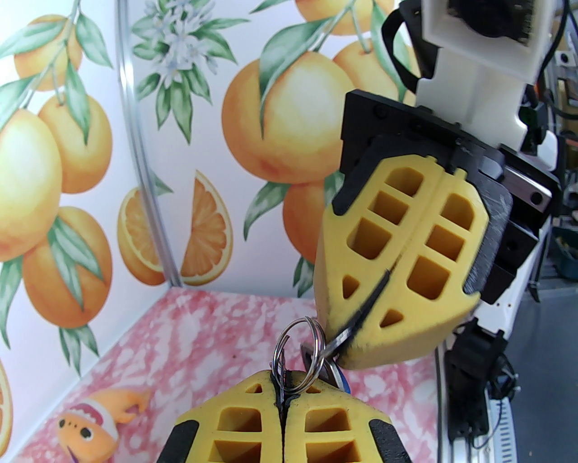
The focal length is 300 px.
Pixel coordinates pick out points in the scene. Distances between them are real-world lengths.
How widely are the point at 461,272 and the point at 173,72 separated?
762 millimetres

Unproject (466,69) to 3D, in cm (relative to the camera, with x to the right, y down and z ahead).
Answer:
(6.6, -5.9, 8.1)

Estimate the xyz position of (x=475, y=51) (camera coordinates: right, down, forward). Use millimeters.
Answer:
(56, -52, 61)

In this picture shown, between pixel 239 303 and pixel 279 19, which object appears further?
pixel 239 303

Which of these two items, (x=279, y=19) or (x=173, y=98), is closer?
(x=279, y=19)

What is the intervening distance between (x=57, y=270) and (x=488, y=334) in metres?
0.784

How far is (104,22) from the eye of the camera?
0.536 metres

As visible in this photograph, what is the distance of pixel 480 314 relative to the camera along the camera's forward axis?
329 millimetres

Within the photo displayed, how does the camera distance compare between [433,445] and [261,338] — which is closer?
[433,445]

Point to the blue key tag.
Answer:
(344, 385)

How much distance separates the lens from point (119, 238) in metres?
0.700

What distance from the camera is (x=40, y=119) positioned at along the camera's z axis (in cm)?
44.1

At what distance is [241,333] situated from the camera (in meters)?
0.639

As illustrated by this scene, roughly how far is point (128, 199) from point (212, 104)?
33.3 centimetres

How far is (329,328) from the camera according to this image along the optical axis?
0.071m

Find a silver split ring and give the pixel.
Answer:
(323, 349)

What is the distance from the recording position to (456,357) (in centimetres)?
34.2

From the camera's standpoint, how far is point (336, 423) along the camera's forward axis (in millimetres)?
70

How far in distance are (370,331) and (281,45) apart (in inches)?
24.95
